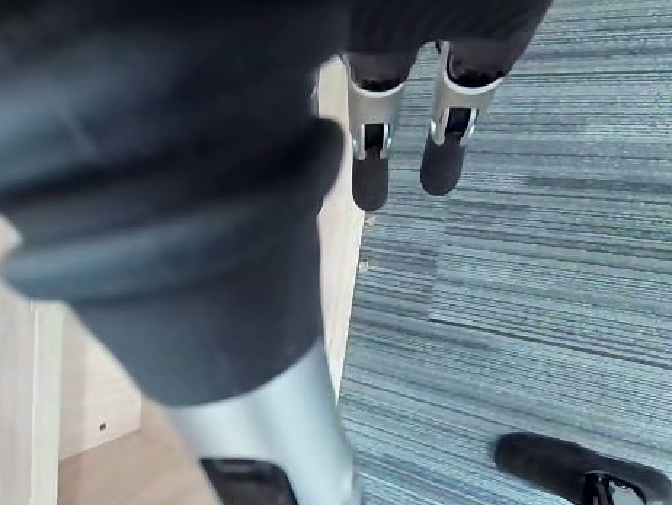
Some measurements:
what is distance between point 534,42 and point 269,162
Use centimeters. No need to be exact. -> 61
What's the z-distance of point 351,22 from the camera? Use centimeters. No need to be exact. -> 7
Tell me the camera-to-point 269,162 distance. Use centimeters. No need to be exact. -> 6
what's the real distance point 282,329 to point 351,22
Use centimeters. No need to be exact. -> 5
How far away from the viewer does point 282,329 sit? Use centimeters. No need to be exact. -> 6
